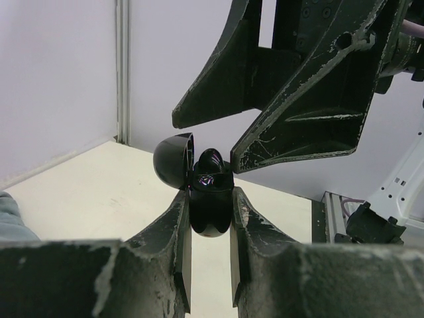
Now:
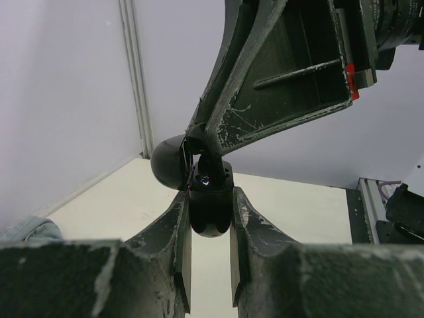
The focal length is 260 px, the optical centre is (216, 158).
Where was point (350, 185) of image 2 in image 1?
[316, 197]
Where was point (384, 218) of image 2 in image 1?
[343, 232]
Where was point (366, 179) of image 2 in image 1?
[330, 193]
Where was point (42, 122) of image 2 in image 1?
[13, 87]
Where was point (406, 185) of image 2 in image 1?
[369, 204]
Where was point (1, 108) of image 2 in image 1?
out of view
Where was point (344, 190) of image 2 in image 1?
[310, 201]
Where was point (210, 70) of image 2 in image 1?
[200, 64]
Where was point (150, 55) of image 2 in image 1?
[140, 37]
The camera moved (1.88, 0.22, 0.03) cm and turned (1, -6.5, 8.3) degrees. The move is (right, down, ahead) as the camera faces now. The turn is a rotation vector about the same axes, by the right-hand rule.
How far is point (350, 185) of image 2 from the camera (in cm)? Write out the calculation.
In image 1: (316, 197)
Lens distortion: small
With the camera's turn undone = (316, 197) rotated by (-1, 6.5, -8.3) degrees = (357, 186)
Shift in x = 357 - 350 = 7 px, too small to triangulate
Estimated depth ~ 78.4 cm
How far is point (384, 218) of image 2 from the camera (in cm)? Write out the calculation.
In image 1: (343, 232)
Lens distortion: small
With the camera's turn undone = (343, 232) rotated by (-1, 6.5, -8.3) degrees = (393, 219)
Shift in x = 393 - 384 = 9 px, too small to triangulate
Estimated depth ~ 59.3 cm
